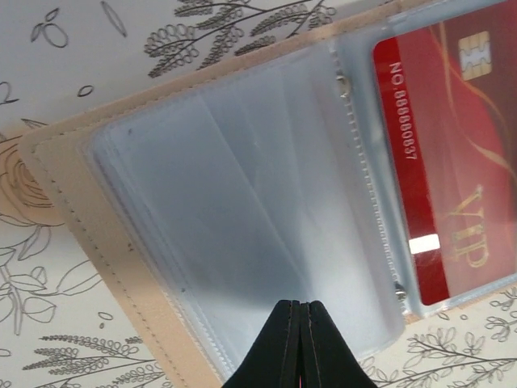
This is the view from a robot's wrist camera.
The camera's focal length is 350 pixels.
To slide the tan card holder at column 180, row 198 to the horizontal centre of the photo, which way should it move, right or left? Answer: right
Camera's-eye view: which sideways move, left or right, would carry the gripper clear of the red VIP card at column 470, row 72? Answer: left
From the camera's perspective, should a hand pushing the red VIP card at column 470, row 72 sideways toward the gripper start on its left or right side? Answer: right
